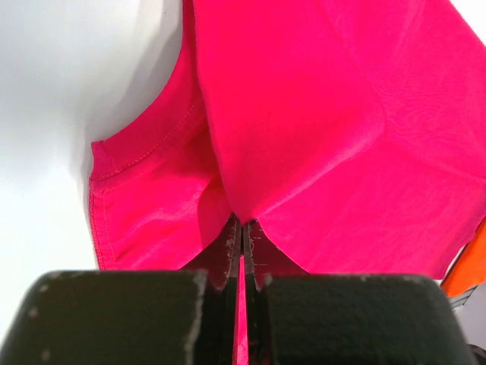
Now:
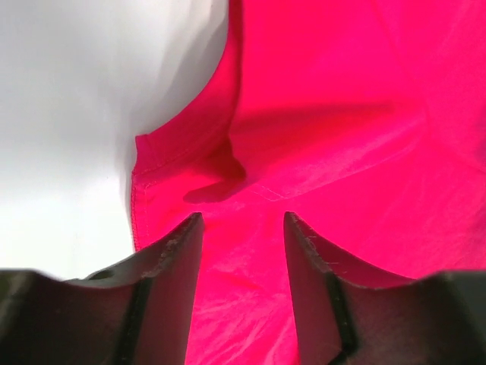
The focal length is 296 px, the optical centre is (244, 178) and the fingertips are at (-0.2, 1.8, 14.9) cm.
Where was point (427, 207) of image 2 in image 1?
[383, 201]
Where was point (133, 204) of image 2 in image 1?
[91, 210]
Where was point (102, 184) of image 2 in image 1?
[58, 183]
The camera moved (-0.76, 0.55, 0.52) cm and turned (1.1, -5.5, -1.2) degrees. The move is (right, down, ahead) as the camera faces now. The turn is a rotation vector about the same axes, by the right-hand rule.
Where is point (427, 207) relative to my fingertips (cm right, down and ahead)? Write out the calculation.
Match in image 1: (383, 201)
Lens distortion: small
Corrected for the turn = (383, 201) rotated by (-1.1, 5.5, 1.2) degrees = (419, 211)
Parallax in x = 419 − 427 = -8 px, too small to triangulate
Depth by eye ≈ 31.7 cm
Right of the camera ≈ 20.1 cm
Down from the camera ≈ 3.2 cm
From the fingertips = (right, down, depth) − fingertips = (20.1, 3.2, 31.7) − (-0.2, 1.8, 14.9) = (20.3, 1.4, 16.8) cm
Is that point where the fingertips would close? no
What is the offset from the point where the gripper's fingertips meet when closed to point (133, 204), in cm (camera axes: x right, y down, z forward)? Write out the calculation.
Match in image 1: (91, 210)
Lens distortion: small
Corrected for the turn = (91, 210) rotated by (-1.1, 5.5, 1.2) degrees = (124, 211)
Parallax in x = 124 − 133 = -9 px, too small to triangulate
Depth by eye ≈ 17.4 cm
Right of the camera = (x − centre x) × depth / focal length = (133 − 244) × 17.4 / 296 = -6.5 cm
Down from the camera = (y − centre y) × depth / focal length = (204 − 178) × 17.4 / 296 = 1.5 cm
From the fingertips = (right, down, depth) − fingertips = (-6.5, 1.5, 17.4) − (-0.2, 1.8, 14.9) = (-6.3, -0.3, 2.5) cm
Is that point where the fingertips would close? no
